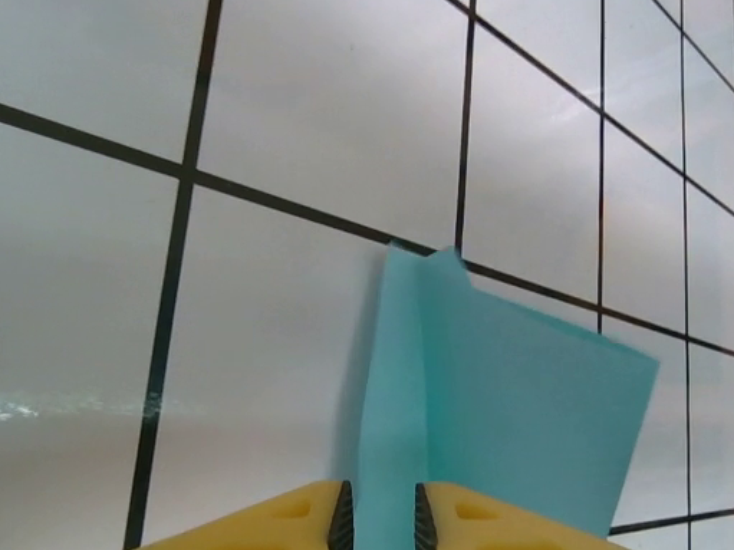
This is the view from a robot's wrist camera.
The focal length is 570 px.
<question>The paper plane located at column 523, row 397 nearer to the lens than pixel column 695, row 305? (yes/no)</question>
<answer>yes</answer>
